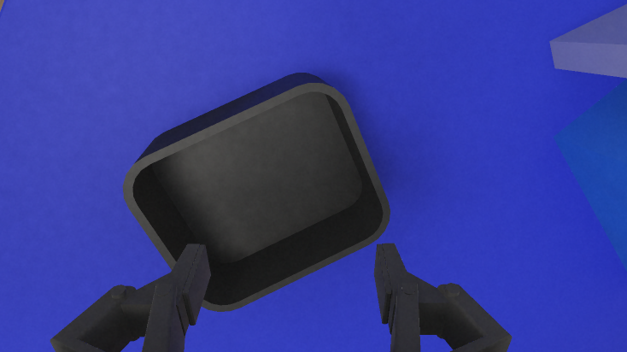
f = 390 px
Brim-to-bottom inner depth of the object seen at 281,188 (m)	0.04 m
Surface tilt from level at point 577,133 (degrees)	90 degrees
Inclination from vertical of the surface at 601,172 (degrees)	0 degrees
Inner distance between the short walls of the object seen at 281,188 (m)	0.12 m
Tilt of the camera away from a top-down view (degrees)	23 degrees
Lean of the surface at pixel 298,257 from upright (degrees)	0 degrees
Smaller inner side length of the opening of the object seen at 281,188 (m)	0.10 m
